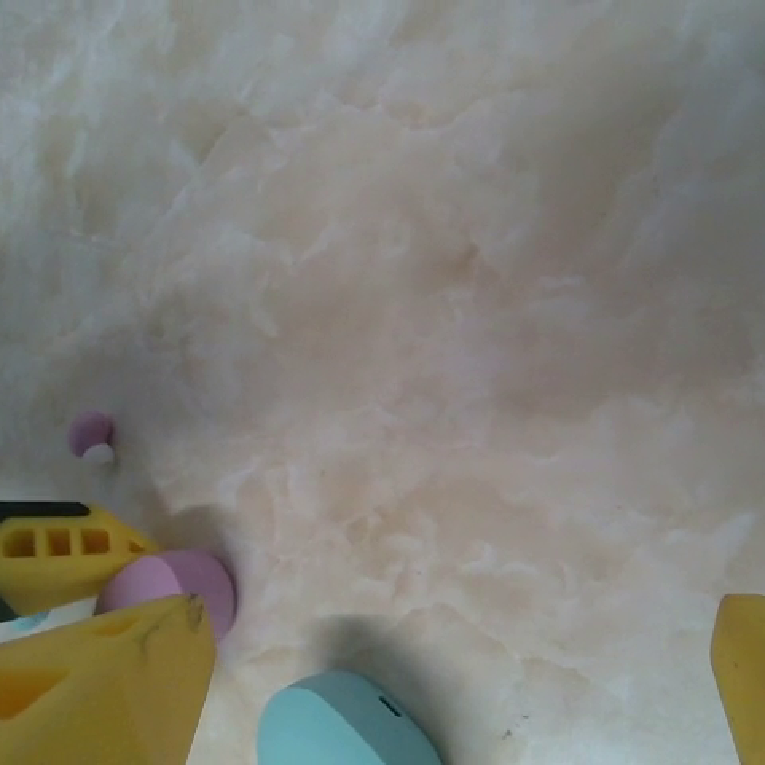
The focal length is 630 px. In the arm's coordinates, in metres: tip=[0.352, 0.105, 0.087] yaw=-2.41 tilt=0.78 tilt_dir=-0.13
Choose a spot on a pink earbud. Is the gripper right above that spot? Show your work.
Pink earbud: at (93, 434)
Where the gripper would land: (626, 558)
Gap right in the image ≈ -0.232 m
Gap up in the image ≈ 0.036 m
Image right, in the arm's axes = (cos(yaw), sin(yaw)) = (cos(-2.41), sin(-2.41)) = (-0.744, -0.668)
Image up, in the arm's axes = (-sin(yaw), cos(yaw)) = (0.668, -0.744)
Move = gap right * image right + gap up * image up = -0.232 * (-0.744, -0.668) + 0.036 * (0.668, -0.744) = (0.197, 0.128) m
New position = tip + move = (0.352, 0.105) + (0.197, 0.128) = (0.549, 0.233) m
Length of the move = sqrt(0.197^2 + 0.128^2) = 0.235 m
Lined up (within 0.02 m)? 0.235 >= 0.02, so no
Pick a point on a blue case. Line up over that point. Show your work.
Blue case: at (340, 724)
Where the gripper would land: (626, 558)
Gap right in the image ≈ -0.074 m
Gap up in the image ≈ -0.048 m
Image right, in the arm's axes = (cos(yaw), sin(yaw)) = (cos(-2.41), sin(-2.41)) = (-0.744, -0.668)
Image up, in the arm's axes = (-sin(yaw), cos(yaw)) = (0.668, -0.744)
Move = gap right * image right + gap up * image up = -0.074 * (-0.744, -0.668) + (-0.048) * (0.668, -0.744) = (0.023, 0.085) m
New position = tip + move = (0.352, 0.105) + (0.023, 0.085) = (0.375, 0.190) m
Length of the move = sqrt(0.023^2 + 0.085^2) = 0.088 m
Already lined up (within 0.02 m)? 0.088 >= 0.02, so no
